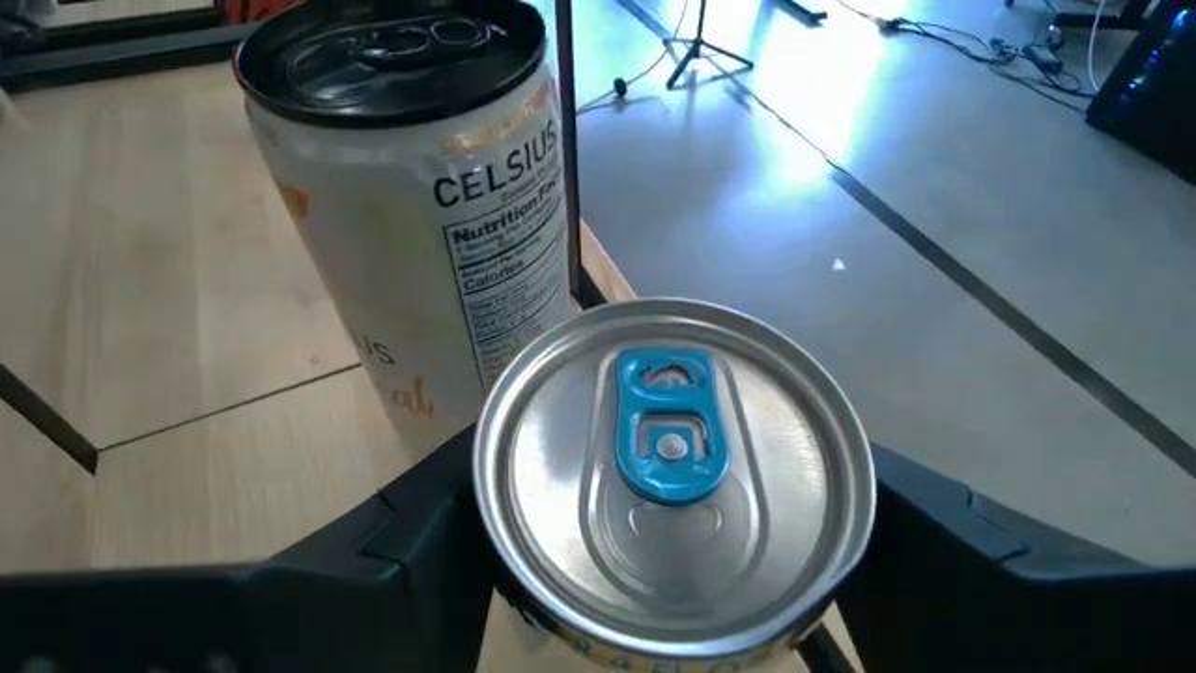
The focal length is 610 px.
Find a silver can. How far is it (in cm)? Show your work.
Position in the image: (675, 479)
Edges: (506, 568), (847, 402)
Span in pixels = √((847 − 506)² + (568 − 402)²) = 379 px
Real span ≈ 5.1 cm
Depth = focal length × real span / span in pixels = 610 × 5.1 / 379 = 8.2 cm
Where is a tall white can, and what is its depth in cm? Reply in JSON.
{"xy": [400, 94], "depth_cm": 9.8}
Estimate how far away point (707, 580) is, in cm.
7.1
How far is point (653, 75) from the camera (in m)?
2.39
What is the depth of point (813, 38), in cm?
266.4
